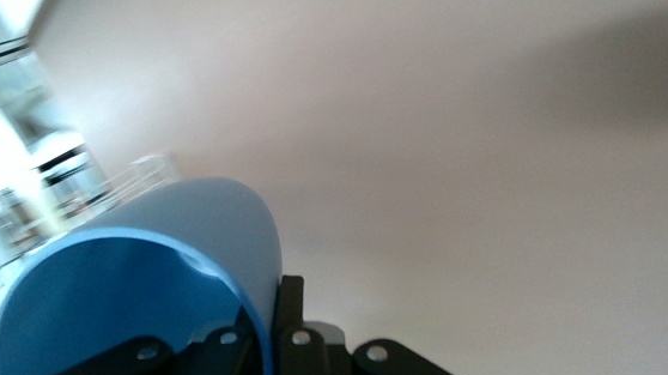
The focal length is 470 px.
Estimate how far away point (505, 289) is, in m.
0.478
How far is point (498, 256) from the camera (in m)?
0.464
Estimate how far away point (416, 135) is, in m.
0.461
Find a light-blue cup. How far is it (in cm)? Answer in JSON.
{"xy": [167, 267], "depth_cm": 20.5}
